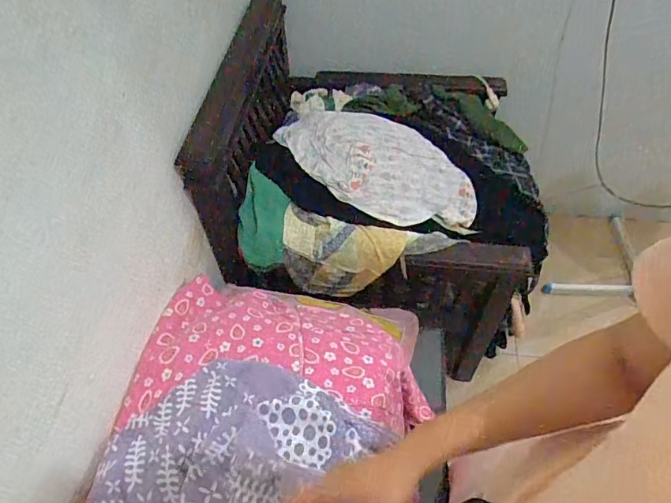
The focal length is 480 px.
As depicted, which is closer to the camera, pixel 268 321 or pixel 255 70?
pixel 268 321

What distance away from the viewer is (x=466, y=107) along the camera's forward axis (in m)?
1.208

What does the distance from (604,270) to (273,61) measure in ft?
3.936

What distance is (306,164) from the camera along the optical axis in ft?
3.410

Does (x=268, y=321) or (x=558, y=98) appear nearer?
(x=268, y=321)

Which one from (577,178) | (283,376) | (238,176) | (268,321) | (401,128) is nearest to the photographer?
(283,376)

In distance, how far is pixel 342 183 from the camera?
102.9 cm

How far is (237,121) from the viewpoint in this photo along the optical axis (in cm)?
100.0

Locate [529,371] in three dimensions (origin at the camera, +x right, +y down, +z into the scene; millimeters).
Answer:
(175, 109, 432)

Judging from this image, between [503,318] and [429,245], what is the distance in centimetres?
32.7

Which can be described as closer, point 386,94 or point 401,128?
point 401,128

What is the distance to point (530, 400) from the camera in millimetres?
421

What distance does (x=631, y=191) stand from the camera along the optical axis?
125.9 cm

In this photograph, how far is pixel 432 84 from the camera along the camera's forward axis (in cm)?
118.5

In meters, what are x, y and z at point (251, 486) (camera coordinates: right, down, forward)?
(-0.093, 0.260, 0.530)

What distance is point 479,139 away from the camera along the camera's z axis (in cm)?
118.6

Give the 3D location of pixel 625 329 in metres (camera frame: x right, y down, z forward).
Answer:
(0.247, 0.066, 0.407)

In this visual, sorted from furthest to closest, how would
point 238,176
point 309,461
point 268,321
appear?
point 238,176
point 268,321
point 309,461

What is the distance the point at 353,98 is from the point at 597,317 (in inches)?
38.91

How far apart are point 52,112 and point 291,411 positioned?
0.523 m

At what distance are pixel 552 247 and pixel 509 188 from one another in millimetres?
591

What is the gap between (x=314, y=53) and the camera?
125.4 cm

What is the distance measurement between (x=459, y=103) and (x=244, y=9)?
1.879ft
